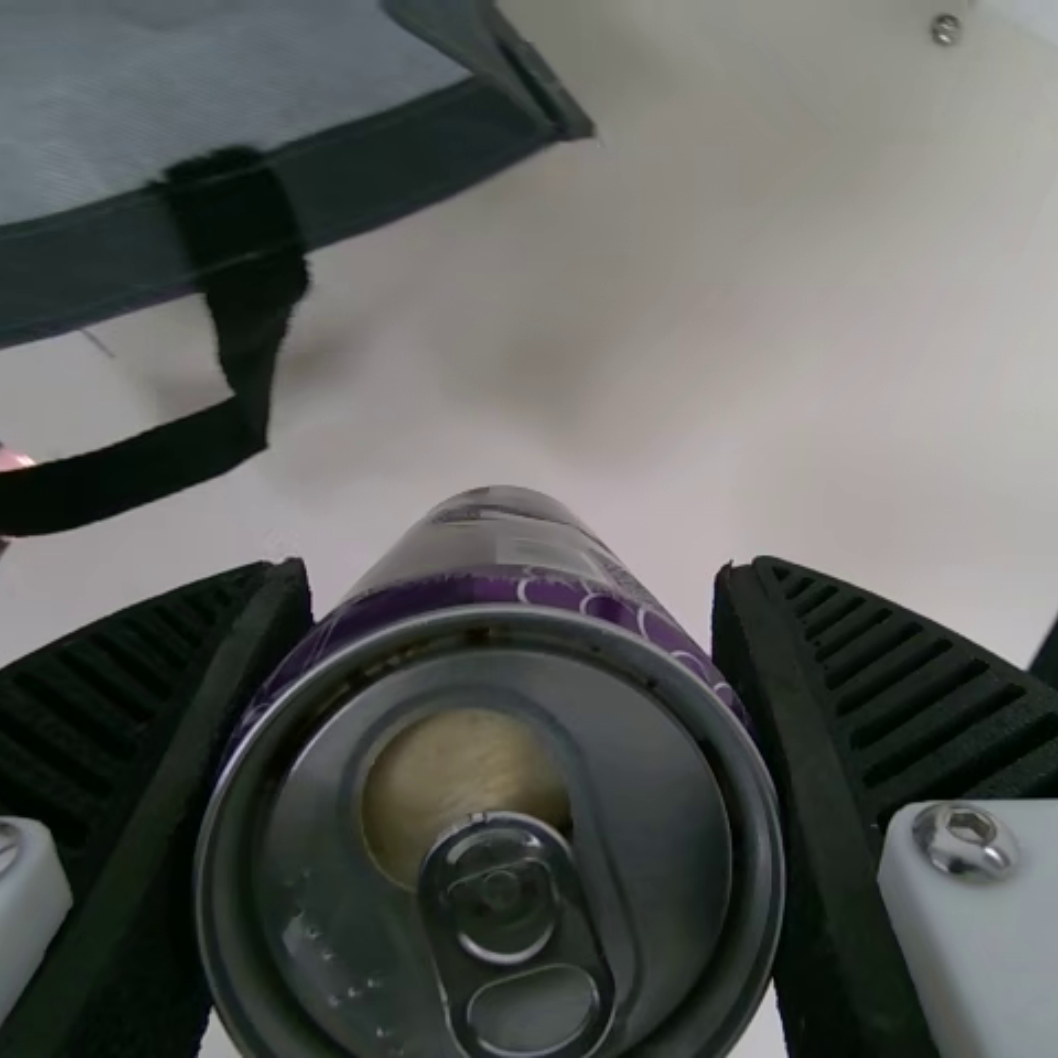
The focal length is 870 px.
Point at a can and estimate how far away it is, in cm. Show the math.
Pixel: (488, 838)
Edge pixels: (223, 772), (765, 772)
Size in pixels = 765 - 223 = 542 px
True size ≈ 5.0 cm
Distance from the camera = focal length · true size / size in pixels = 870 · 5.0 / 542 = 8.0 cm
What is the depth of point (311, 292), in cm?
35.2
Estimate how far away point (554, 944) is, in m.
0.076
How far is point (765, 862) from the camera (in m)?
0.082
